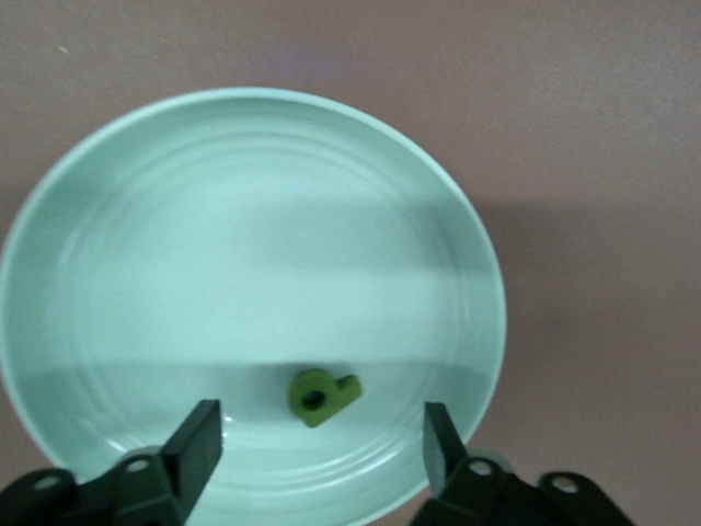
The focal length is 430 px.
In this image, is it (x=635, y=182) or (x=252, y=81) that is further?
(x=635, y=182)

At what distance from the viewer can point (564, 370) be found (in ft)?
0.720

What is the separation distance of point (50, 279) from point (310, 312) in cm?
10.3

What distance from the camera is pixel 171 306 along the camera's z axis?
0.182 meters

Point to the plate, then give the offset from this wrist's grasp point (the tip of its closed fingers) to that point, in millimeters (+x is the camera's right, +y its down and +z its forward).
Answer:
(252, 220), offset (-31, -78, 13)

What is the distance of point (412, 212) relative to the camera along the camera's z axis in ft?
0.574

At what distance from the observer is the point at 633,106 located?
18.7cm

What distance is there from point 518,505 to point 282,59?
6.65 inches

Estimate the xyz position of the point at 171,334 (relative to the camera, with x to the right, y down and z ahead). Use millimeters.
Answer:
(-80, 31, 186)

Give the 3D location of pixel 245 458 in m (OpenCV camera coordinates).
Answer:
(-0.052, 0.094, 0.205)

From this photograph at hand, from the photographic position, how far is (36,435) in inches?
6.63

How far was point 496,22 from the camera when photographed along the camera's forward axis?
0.564 feet

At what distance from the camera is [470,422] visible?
18.8 cm

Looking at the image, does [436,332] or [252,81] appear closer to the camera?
[252,81]

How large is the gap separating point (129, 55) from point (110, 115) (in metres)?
0.024

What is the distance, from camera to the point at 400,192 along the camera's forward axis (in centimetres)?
17.2

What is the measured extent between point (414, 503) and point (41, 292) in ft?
0.681

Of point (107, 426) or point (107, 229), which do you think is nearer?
point (107, 229)
